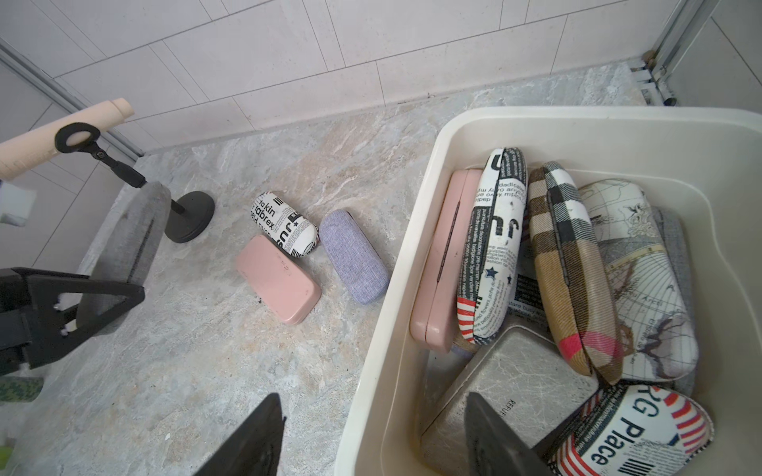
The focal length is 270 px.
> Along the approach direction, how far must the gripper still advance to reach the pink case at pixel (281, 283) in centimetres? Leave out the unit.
28.2
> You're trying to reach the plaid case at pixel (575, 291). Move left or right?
right
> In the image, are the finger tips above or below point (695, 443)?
above
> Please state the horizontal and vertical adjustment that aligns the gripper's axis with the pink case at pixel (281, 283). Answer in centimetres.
13.6 left, then 13.4 down
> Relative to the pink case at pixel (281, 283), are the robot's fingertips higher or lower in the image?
lower
